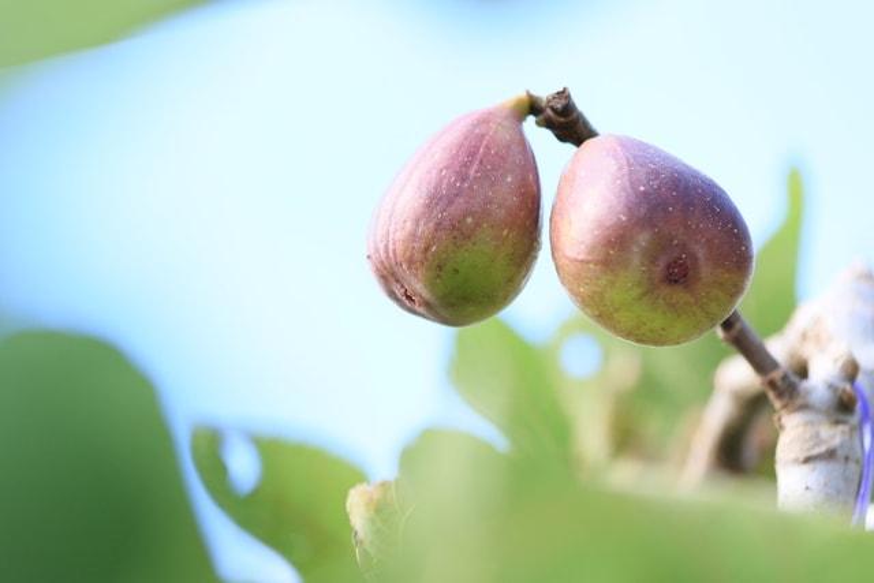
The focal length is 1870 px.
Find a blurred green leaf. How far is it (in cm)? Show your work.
Position in the image: (777, 268)
Opposite edges: (761, 335), (800, 174)
Span in the image = √((800 − 761)² + (335 − 174)²) = 166 px
True span ≈ 5.2 cm
Distance from the camera = focal length × true span / span in the image = 1870 × 5.2 / 166 = 58.6 cm
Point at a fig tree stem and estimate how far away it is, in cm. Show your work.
Position in the image: (734, 325)
Opposite edges: (531, 93), (791, 399)
Span in the image = √((791 − 531)² + (399 − 93)²) = 402 px
True span ≈ 9.3 cm
Distance from the camera = focal length × true span / span in the image = 1870 × 9.3 / 402 = 43.3 cm
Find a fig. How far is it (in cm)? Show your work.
Position in the image: (460, 219)
Opposite edges: (422, 314), (515, 98)
Span in the image = √((515 − 422)² + (314 − 98)²) = 235 px
True span ≈ 5.1 cm
Distance from the camera = focal length × true span / span in the image = 1870 × 5.1 / 235 = 40.6 cm
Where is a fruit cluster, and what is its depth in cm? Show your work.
Position in the image: (597, 228)
Opposite edges: (378, 206), (753, 256)
Span in the image = √((753 − 378)² + (256 − 206)²) = 378 px
True span ≈ 8.0 cm
Distance from the camera = focal length × true span / span in the image = 1870 × 8.0 / 378 = 39.6 cm
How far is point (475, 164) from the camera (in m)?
0.41
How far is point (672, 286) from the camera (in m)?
0.39
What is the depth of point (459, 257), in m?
0.40
